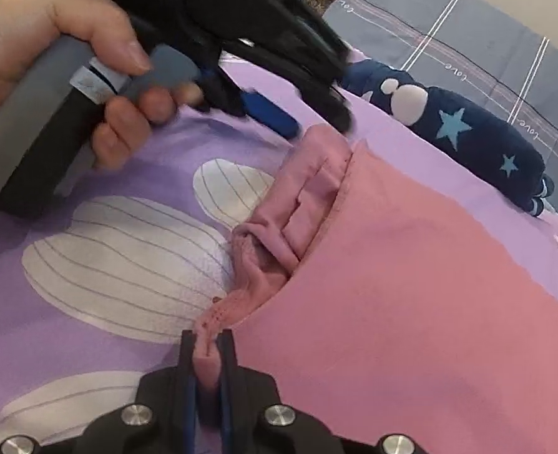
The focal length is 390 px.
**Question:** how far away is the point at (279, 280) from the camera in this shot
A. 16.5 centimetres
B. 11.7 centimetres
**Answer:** A. 16.5 centimetres

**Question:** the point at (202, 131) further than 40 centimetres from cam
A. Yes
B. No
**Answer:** B. No

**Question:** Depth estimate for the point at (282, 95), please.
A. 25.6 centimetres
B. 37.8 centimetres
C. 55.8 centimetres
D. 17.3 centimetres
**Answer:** B. 37.8 centimetres

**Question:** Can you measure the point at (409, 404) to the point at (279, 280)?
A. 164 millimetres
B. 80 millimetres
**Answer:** B. 80 millimetres

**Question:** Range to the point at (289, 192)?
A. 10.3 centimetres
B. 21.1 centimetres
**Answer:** B. 21.1 centimetres

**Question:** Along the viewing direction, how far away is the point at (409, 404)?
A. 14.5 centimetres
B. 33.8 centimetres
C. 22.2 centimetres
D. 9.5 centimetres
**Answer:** A. 14.5 centimetres

